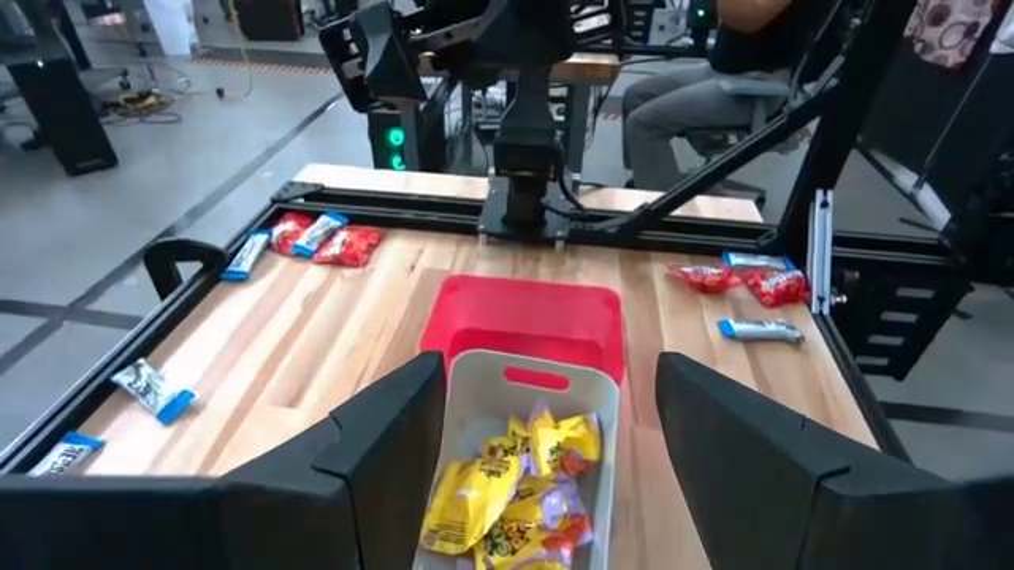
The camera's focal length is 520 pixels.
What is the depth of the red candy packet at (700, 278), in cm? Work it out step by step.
Actual span ≈ 7.6 cm
Edge pixels: (676, 278), (738, 280)
Span in pixels = √((738 − 676)² + (280 − 278)²) = 62 px
Depth = focal length × actual span / span in pixels = 520 × 7.6 / 62 = 63.7 cm
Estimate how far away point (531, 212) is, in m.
0.70
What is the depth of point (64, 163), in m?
2.71
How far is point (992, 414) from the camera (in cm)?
155.3
